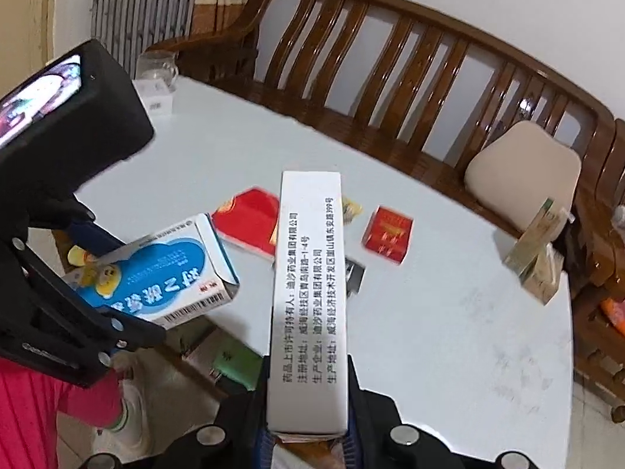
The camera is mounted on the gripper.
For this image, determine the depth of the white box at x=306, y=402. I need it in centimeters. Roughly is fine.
8 centimeters

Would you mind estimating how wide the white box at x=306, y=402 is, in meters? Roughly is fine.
0.02 meters

